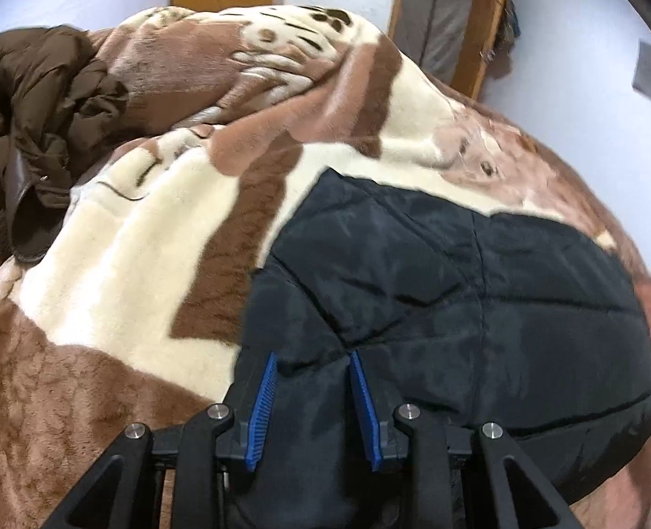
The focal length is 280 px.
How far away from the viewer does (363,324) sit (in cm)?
13.3

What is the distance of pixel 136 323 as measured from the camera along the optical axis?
0.186 metres

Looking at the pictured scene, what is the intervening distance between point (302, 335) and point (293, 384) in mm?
24

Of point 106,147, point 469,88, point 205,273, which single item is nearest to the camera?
point 205,273

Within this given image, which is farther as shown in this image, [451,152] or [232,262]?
[451,152]

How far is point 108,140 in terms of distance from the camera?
1.082ft

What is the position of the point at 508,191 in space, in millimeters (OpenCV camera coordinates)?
(347, -144, 444)

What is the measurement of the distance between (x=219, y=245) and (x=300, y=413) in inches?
7.92

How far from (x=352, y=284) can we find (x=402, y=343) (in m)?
0.039

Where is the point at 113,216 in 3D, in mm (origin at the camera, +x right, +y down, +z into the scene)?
(-236, -58, 250)

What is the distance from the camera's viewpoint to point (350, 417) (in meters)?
0.102

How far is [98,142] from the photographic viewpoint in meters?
0.292

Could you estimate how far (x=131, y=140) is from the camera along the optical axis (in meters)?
0.386

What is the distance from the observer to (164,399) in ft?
0.501

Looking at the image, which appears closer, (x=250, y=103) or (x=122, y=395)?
(x=122, y=395)

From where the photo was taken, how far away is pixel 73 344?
0.157 meters

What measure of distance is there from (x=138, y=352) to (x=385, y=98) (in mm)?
545

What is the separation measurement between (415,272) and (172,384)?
0.173 meters

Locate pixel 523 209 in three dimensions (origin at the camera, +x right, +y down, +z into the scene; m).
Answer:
(0.366, -0.108, 0.424)

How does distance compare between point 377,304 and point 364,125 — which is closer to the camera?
point 377,304

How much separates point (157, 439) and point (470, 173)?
58.4cm

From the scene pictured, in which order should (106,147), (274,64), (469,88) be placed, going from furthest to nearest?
(469,88)
(274,64)
(106,147)

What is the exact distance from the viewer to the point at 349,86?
46.3 centimetres
